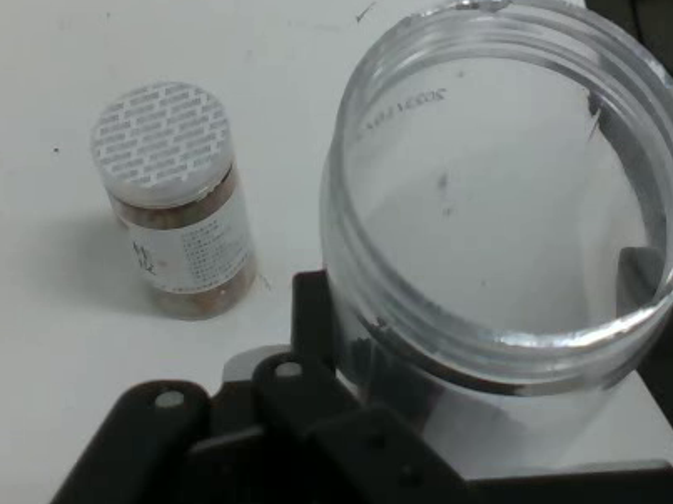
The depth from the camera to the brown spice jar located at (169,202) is 450 mm.
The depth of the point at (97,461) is 126 mm.
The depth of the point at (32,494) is 492 mm.
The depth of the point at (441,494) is 107 mm.
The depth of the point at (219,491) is 140 mm.
